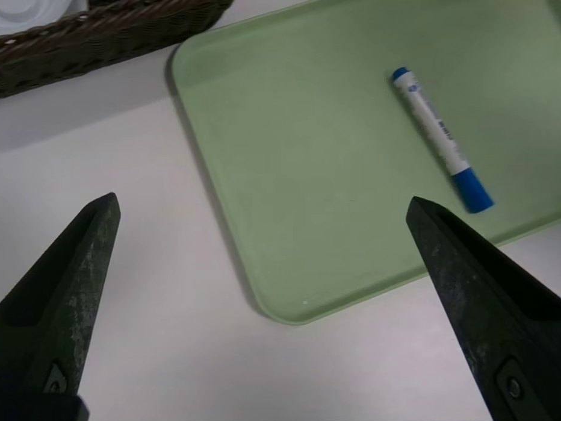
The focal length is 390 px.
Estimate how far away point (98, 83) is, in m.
0.353
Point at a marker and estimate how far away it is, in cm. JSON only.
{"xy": [442, 140], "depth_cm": 33.6}
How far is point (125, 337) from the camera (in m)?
0.314
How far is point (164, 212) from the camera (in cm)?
33.3
